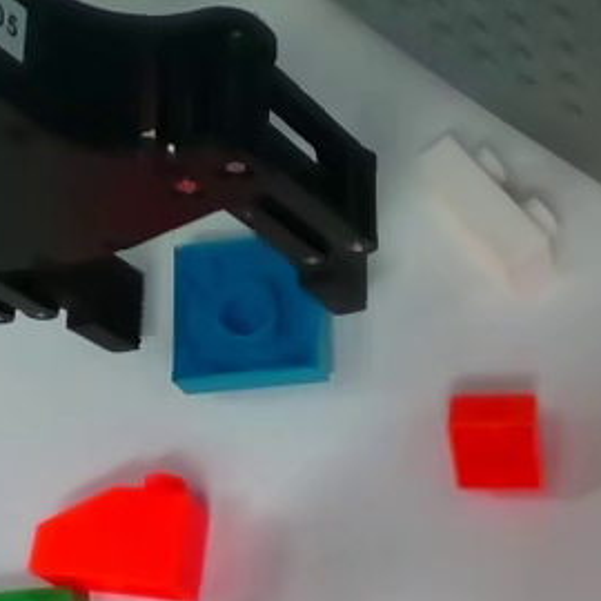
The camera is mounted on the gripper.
Input: Checking: how far is the blue block from my camera right now (cm)? Round it.
Output: About 28 cm
Input: How wide should I open the fingers to get around the blue block (cm)? Round it.
Output: About 3 cm
